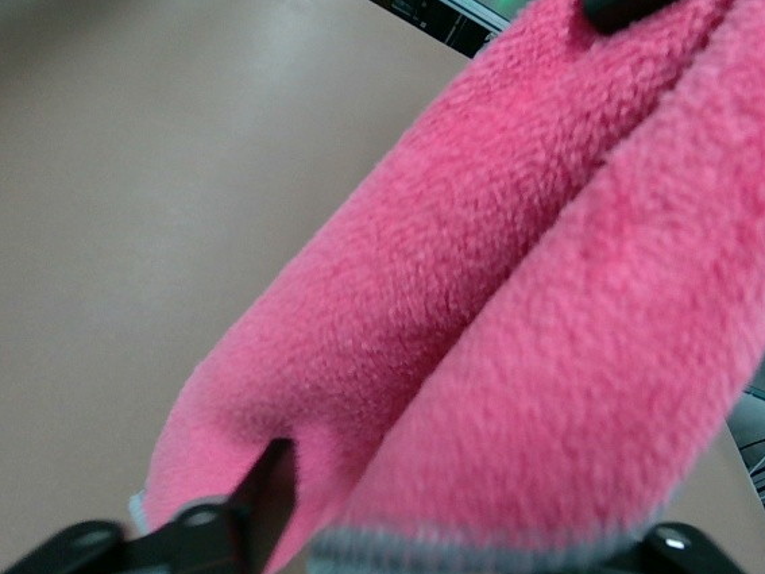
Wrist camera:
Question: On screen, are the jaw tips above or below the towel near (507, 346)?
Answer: Below.

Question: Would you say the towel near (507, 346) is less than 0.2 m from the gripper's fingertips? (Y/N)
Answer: Y.

